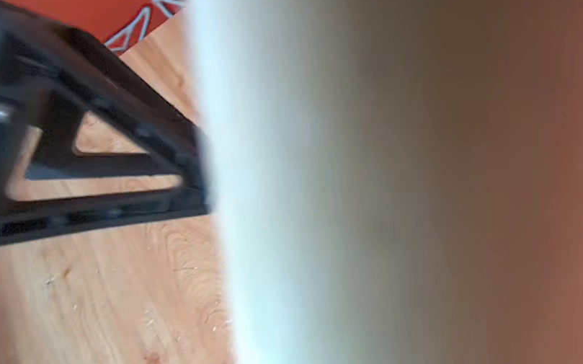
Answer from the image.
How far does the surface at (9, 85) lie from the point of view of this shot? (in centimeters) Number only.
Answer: 17.1
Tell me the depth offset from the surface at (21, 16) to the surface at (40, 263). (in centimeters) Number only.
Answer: 33.4
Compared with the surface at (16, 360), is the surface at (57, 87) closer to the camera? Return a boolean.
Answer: True
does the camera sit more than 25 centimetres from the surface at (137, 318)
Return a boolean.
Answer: True
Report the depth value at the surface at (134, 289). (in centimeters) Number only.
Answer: 44.4
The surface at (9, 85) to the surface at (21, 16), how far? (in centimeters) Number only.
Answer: 2.1
